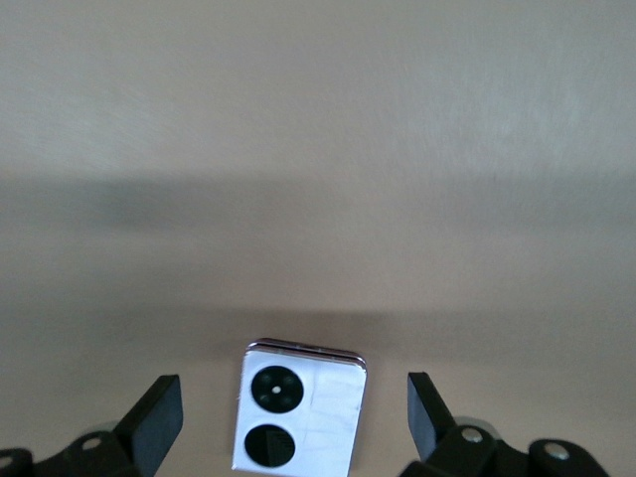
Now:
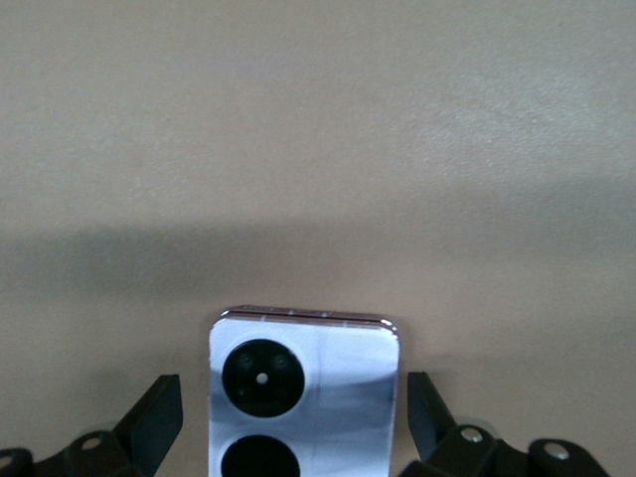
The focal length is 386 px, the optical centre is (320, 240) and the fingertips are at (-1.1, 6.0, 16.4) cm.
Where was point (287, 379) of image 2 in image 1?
[292, 391]
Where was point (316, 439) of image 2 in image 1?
[307, 429]
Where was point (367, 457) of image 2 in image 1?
[339, 443]
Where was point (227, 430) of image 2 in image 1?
[250, 419]
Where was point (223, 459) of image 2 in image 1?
[246, 437]
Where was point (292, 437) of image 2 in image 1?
[292, 427]
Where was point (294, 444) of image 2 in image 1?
[293, 431]
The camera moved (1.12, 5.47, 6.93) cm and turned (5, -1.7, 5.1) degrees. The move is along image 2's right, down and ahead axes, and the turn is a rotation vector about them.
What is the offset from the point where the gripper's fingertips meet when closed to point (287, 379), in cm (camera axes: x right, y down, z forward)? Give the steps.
Same point in image 1: (292, 391)
Lens distortion: small
Without the rotation = (292, 391) rotated by (-5, 1.7, -5.1) degrees = (318, 433)
Shift in y = 433 - 379 = 54 px
Pixels from centre = 433 - 240 = 193 px
Depth = (focal length * move down - pixels from centre * move ahead) / shift = (386 * 5.47 - 193 * 6.93) / 54 = (2111.42 - 1337.49) / 54 = 773.93 / 54 = 14.3 cm
Right of the camera = (x - centre x) * depth / focal length = (287 - 320) * 14.3 / 386 = -1.2 cm
Down from the camera = (y - centre y) * depth / focal length = (379 - 240) * 14.3 / 386 = 5.1 cm
Offset = (right, down, depth) - fingertips = (-1.2, 5.1, 14.3) - (-1.1, 6.0, 16.4) = (-0.1, -0.9, -2.1) cm
Would the fingertips close on that exact spot? maybe
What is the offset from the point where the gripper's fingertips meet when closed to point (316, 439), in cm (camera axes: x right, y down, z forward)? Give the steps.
Same point in image 1: (307, 429)
Lens distortion: small
Without the rotation = (307, 429) rotated by (-5, 1.7, -5.1) degrees = (337, 473)
Shift in y = 473 - 439 = 34 px
Pixels from centre = 473 - 240 = 233 px
Depth = (focal length * move down - pixels from centre * move ahead) / shift = (386 * 5.47 - 233 * 6.93) / 34 = (2111.42 - 1614.69) / 34 = 496.73 / 34 = 14.6 cm
Right of the camera = (x - centre x) * depth / focal length = (316 - 320) * 14.6 / 386 = -0.2 cm
Down from the camera = (y - centre y) * depth / focal length = (439 - 240) * 14.6 / 386 = 7.5 cm
Offset = (right, down, depth) - fingertips = (-0.2, 7.5, 14.6) - (-1.1, 6.0, 16.4) = (0.9, 1.5, -1.8) cm
Would the fingertips close on that exact spot? maybe
